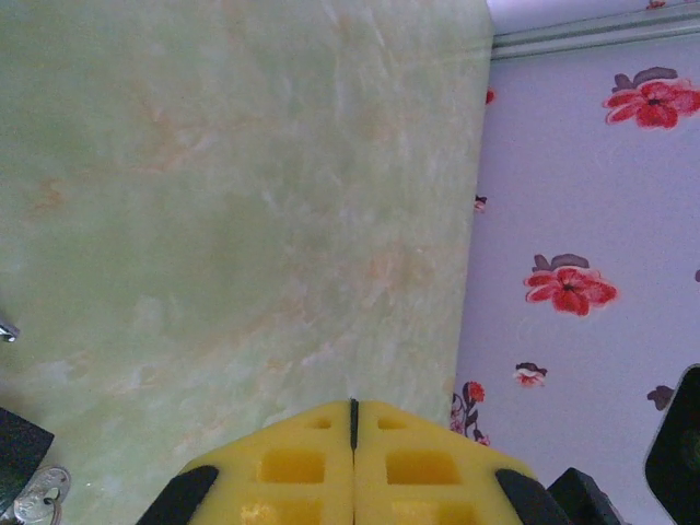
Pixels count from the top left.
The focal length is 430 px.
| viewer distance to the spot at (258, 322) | 232 mm |
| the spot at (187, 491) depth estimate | 57 mm |
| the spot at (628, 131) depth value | 591 mm |
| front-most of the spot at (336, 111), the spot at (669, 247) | The spot at (336, 111) |
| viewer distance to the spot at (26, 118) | 130 mm |
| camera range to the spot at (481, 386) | 653 mm |
